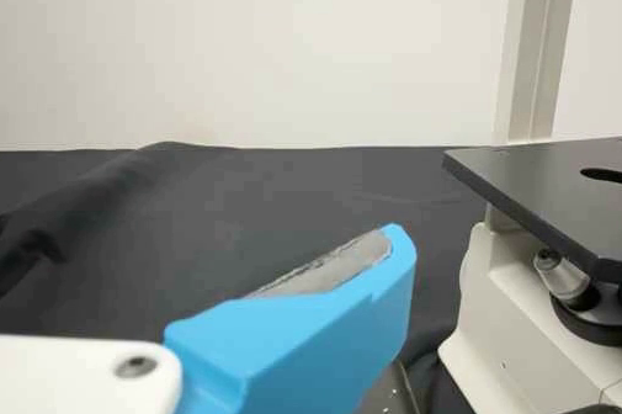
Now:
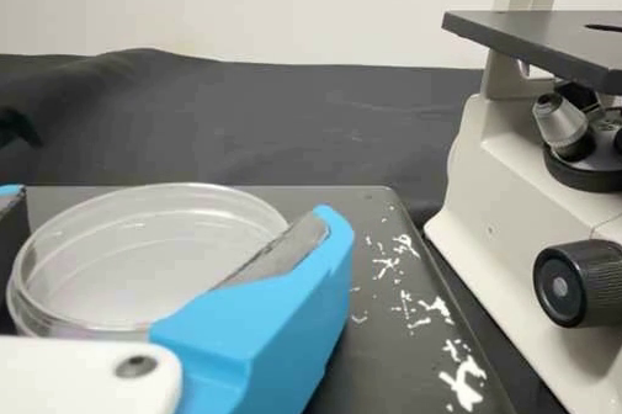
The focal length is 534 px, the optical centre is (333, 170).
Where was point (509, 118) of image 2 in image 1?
[515, 249]
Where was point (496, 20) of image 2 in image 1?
[495, 166]
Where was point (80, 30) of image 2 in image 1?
[104, 126]
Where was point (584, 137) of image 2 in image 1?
[587, 290]
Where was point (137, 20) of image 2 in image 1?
[157, 114]
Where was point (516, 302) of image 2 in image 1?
out of view
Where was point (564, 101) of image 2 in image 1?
[564, 259]
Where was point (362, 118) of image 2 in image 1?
[375, 213]
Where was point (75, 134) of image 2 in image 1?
[97, 247]
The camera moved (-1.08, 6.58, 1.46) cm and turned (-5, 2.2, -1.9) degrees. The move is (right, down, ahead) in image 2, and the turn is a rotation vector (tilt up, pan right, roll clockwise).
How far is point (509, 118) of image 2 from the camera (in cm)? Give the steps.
Same point in image 1: (515, 249)
Lens distortion: small
Corrected for the turn = (515, 249) rotated by (5, -2.2, 1.9) degrees = (489, 207)
Shift in y = 207 − 118 = 89 px
Pixels from centre = 207 − 170 = 37 px
Depth = (focal length × move down − pixels from centre × move ahead) ÷ shift = (534 × 6.58 − 37 × 1.46) ÷ 89 = (3513.72 − 54.02) ÷ 89 = 3459.7 ÷ 89 = 38.9 cm
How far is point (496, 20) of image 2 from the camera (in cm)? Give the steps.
Same point in image 1: (495, 166)
Lens distortion: small
Corrected for the turn = (495, 166) rotated by (5, -2.2, 1.9) degrees = (474, 125)
Shift in y = 125 − 20 = 105 px
Pixels from centre = 125 − 170 = -45 px
Depth = (focal length × move down − pixels from centre × move ahead) ÷ shift = (534 × 6.58 − (-45) × 1.46) ÷ 105 = (3513.72 − (-65.7)) ÷ 105 = 3579.42 ÷ 105 = 34.1 cm
